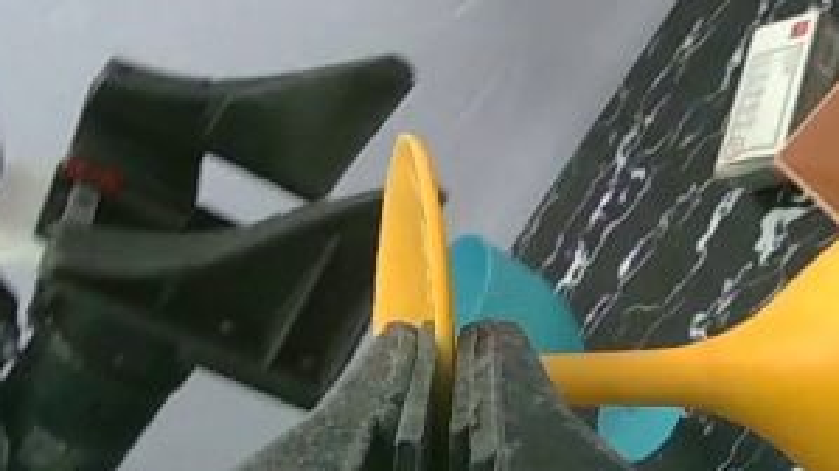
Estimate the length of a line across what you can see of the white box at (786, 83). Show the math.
Physical span ≈ 12.0 cm
Edge pixels: (758, 185), (806, 12)
Apparent span = √((806 − 758)² + (185 − 12)²) = 180 px
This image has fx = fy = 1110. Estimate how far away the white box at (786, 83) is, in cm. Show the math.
Depth = focal length × physical span ÷ apparent span = 1110 × 12.0 ÷ 180 = 74.0 cm
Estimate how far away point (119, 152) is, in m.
0.41
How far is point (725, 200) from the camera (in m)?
0.74
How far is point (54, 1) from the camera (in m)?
0.77
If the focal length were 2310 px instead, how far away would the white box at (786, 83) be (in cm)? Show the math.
Depth = focal length × physical span ÷ apparent span = 2310 × 12.0 ÷ 180 = 154.0 cm
